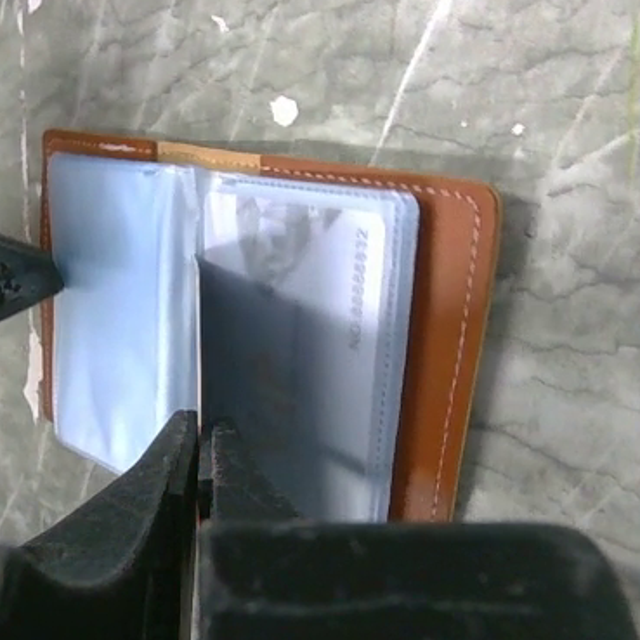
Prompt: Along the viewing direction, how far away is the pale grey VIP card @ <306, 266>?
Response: 15.0 cm.

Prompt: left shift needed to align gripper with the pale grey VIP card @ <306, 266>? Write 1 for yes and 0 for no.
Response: 0

